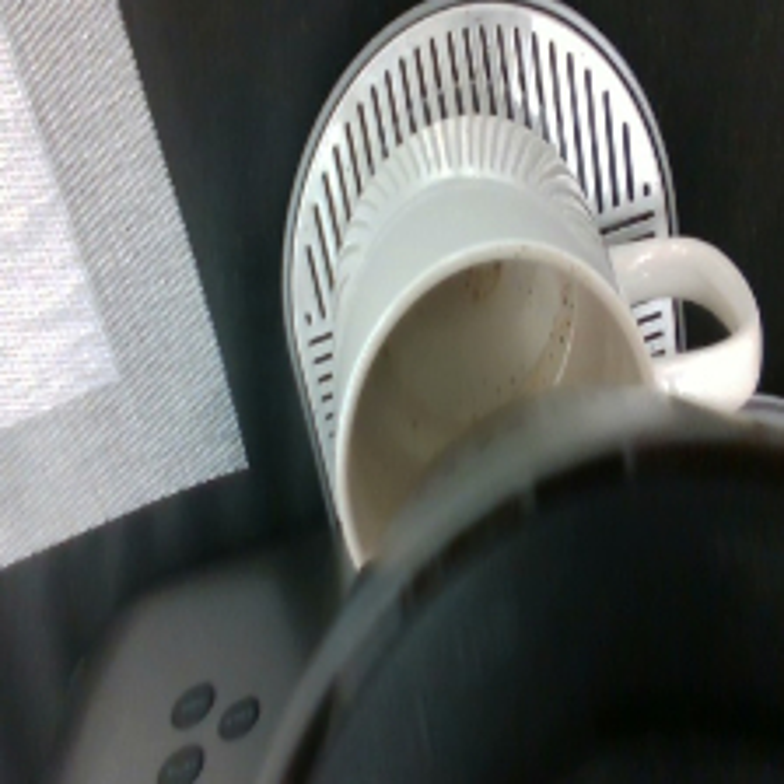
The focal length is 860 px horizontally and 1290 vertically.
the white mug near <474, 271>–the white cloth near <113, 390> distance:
15.5 centimetres.
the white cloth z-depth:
36.1 centimetres.
